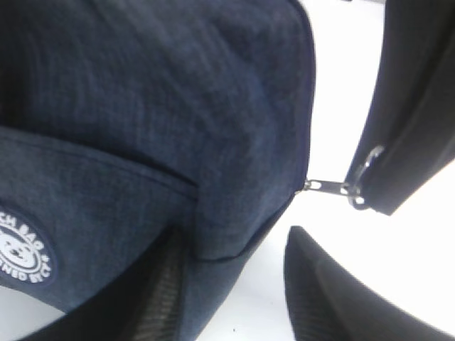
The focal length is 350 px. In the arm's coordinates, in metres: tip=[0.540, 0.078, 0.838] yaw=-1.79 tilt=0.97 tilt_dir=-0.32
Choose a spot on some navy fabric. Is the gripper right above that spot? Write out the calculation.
Navy fabric: at (155, 115)
Spot straight below the gripper: (235, 262)
Gap right in the image ≈ -0.029 m
Gap up in the image ≈ 0.026 m
Image right, in the arm's axes = (cos(yaw), sin(yaw)) = (cos(-1.79), sin(-1.79)) = (-0.217, -0.976)
Image up, in the arm's axes = (-sin(yaw), cos(yaw)) = (0.976, -0.217)
Move = gap right · image right + gap up · image up = -0.029 · (-0.217, -0.976) + 0.026 · (0.976, -0.217) = (0.032, 0.023) m
Target = tip + move = (0.540, 0.078) + (0.032, 0.023) = (0.572, 0.101) m
Length of the move = √(0.032² + 0.023²) = 0.039 m
Lined up (within 0.02 m)? 0.039 ≥ 0.02, so no
